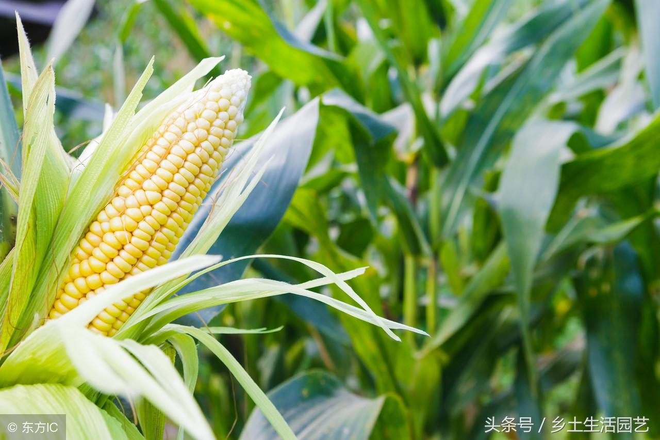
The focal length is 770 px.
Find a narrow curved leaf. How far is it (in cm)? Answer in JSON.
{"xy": [260, 198], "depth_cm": 50.1}
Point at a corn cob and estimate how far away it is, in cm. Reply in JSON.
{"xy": [155, 199], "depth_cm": 39.4}
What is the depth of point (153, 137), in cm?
41.2
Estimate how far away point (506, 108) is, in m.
0.68
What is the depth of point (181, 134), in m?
0.40
